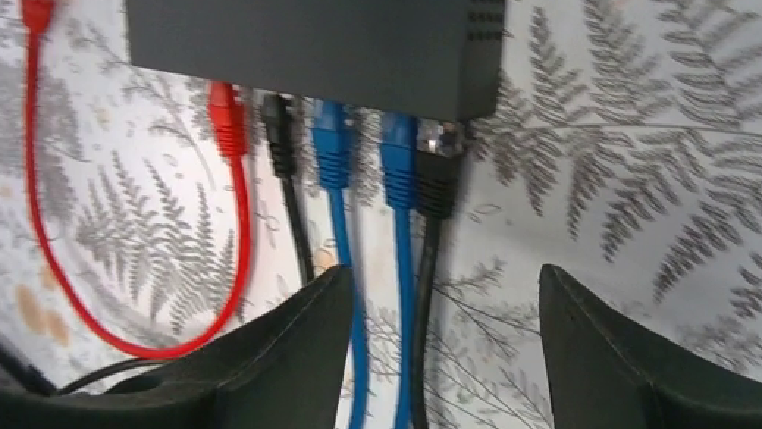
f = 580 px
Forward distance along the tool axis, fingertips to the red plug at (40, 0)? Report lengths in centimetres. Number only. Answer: 19.2
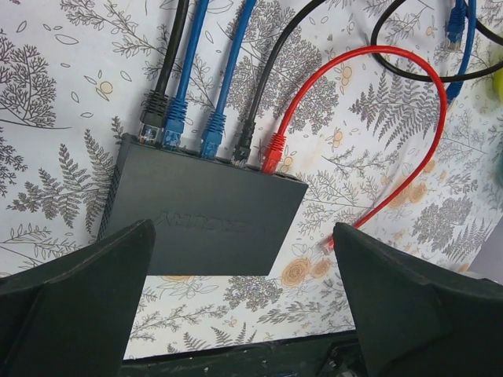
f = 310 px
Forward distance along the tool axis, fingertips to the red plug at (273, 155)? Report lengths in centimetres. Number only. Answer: 10.5
